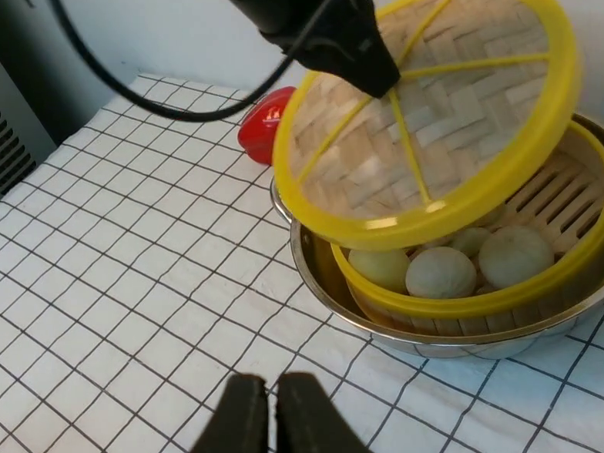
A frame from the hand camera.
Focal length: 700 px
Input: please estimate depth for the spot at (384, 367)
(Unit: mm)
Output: I'd say 567mm.
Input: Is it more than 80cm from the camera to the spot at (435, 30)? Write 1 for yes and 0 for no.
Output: 0
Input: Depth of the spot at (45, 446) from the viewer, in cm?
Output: Around 60.8cm.
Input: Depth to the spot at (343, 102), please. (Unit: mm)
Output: Depth: 492mm.
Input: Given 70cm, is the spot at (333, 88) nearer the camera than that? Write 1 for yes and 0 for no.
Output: 1
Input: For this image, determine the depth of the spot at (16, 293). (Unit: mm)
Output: 773mm.
